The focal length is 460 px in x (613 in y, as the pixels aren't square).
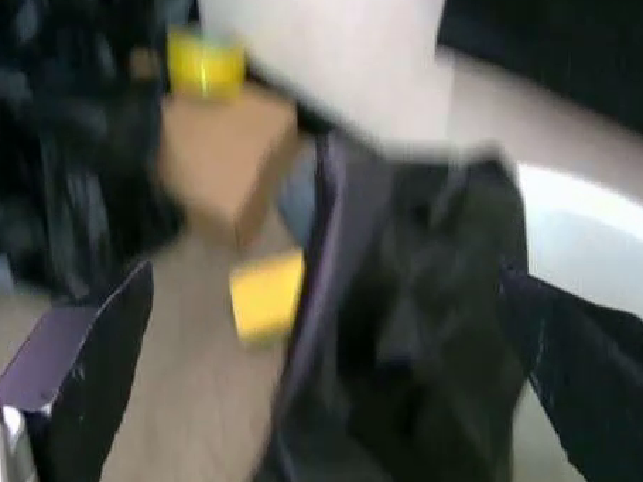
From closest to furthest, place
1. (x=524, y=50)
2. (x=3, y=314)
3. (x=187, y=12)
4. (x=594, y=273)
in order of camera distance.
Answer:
(x=594, y=273), (x=524, y=50), (x=3, y=314), (x=187, y=12)

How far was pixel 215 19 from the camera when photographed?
0.759 metres

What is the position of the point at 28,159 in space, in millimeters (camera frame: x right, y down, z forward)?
(-352, -74, 522)

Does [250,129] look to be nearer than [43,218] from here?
No

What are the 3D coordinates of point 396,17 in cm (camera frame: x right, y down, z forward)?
(8.1, -18.7, 53.9)

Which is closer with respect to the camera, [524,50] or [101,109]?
[524,50]

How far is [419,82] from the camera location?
1.832 feet

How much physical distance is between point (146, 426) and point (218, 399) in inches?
3.27

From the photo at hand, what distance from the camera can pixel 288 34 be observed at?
0.664m

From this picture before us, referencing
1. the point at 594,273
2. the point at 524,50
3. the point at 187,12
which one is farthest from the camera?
the point at 187,12

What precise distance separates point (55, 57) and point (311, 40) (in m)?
0.396

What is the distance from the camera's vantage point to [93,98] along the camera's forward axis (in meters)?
0.663

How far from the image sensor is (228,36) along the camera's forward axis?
0.759 metres

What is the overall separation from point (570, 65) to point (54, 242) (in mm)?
549

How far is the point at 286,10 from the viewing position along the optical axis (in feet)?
2.119

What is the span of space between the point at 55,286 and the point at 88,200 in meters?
0.092

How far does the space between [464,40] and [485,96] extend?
76mm

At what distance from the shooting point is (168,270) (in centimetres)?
60.1

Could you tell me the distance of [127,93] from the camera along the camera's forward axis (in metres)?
0.683

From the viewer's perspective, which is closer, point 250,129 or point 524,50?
point 524,50

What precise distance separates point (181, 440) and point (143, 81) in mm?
439

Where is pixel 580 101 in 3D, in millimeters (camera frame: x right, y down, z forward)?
(215, -87, 416)

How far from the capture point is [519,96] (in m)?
0.492
